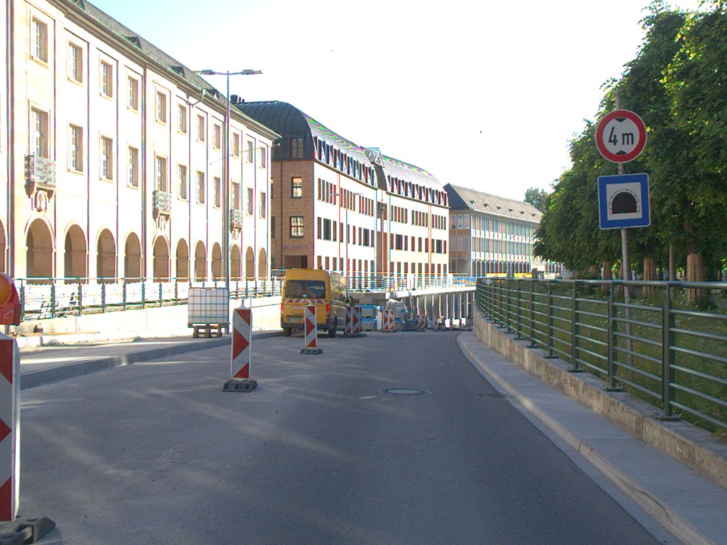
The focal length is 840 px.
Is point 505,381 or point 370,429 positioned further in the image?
point 505,381

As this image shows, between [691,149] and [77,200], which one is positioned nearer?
[691,149]

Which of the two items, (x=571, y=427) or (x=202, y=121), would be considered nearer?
(x=571, y=427)

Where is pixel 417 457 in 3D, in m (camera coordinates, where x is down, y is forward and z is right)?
(1.60, 7.59, 0.49)

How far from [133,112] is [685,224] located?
98.4 ft

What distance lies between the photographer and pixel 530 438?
8.59 metres

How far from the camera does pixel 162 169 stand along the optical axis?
166 feet

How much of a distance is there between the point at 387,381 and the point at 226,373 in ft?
9.83

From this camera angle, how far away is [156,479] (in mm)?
6600

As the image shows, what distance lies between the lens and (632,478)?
6.40 metres

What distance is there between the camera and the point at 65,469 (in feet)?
22.7

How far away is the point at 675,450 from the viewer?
7142 mm

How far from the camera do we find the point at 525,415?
1036 centimetres

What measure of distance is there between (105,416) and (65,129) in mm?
31513

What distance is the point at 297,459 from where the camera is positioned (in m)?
7.43

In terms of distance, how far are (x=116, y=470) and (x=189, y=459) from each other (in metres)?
0.68

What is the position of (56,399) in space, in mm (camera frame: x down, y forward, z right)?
(1589, 11166, -4035)

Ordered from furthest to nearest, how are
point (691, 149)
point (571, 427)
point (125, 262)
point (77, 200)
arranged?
point (125, 262), point (77, 200), point (691, 149), point (571, 427)

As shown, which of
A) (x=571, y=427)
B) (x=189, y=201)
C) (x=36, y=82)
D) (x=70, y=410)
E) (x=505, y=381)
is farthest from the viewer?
(x=189, y=201)

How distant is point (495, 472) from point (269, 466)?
1.91 metres

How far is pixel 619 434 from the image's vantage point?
319 inches

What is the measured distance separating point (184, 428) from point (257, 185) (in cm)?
6086

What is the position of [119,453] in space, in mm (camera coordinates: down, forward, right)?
(1554, 7603, -2194)
